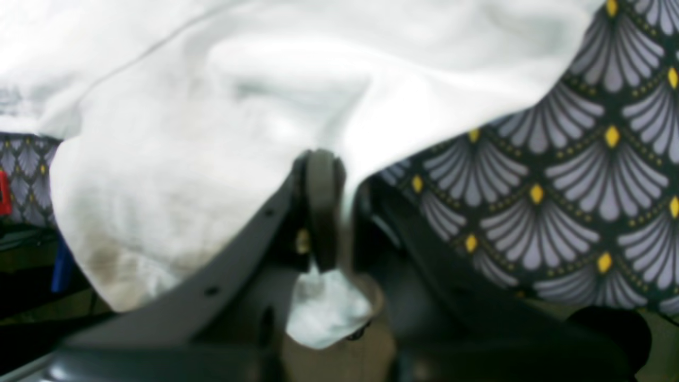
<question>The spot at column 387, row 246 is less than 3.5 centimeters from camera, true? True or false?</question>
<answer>False</answer>
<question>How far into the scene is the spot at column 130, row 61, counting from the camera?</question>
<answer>About 13.2 centimeters</answer>
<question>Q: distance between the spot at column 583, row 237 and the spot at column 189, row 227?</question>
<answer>About 14.9 centimeters</answer>
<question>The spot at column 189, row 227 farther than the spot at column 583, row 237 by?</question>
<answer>About 3.4 centimeters</answer>
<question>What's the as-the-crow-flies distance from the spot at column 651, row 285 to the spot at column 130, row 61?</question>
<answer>About 21.7 centimeters</answer>
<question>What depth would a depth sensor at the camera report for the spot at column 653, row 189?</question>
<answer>About 8.6 centimeters</answer>
